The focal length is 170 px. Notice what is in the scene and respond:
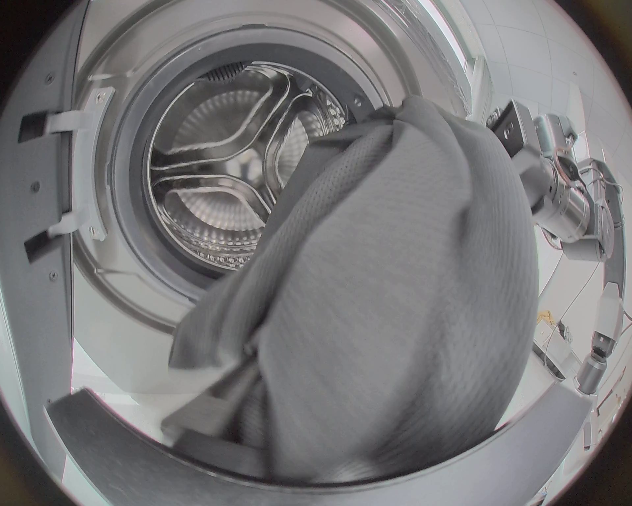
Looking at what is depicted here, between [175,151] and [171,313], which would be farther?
[175,151]

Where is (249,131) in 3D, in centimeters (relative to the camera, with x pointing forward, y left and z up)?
(33.8, 16.2, 28.7)

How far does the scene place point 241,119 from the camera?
321mm

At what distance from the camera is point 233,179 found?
368mm

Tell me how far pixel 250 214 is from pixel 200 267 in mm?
257

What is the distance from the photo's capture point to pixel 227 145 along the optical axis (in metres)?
0.329

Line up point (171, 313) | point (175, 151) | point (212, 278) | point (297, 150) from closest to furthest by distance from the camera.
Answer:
point (171, 313)
point (212, 278)
point (175, 151)
point (297, 150)

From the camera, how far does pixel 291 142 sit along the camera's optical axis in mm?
397

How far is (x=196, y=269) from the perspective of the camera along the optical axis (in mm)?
208

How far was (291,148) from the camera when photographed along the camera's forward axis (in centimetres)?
40.6

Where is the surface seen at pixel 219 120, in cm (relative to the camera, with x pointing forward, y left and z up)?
(30.1, 22.7, 30.5)

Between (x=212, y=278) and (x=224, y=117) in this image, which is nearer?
(x=212, y=278)

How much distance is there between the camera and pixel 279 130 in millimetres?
370

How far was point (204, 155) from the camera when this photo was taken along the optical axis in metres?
0.316

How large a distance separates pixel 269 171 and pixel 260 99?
0.613ft

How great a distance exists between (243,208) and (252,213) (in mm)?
28

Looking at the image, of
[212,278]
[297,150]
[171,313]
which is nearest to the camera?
[171,313]

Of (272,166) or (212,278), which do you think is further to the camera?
(272,166)

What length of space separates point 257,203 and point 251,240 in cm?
10.5

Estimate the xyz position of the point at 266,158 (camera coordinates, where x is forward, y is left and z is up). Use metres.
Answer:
(0.380, 0.126, 0.232)

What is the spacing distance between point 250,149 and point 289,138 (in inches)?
4.25

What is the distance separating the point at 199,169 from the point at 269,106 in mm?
226

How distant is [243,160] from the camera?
36.0 centimetres
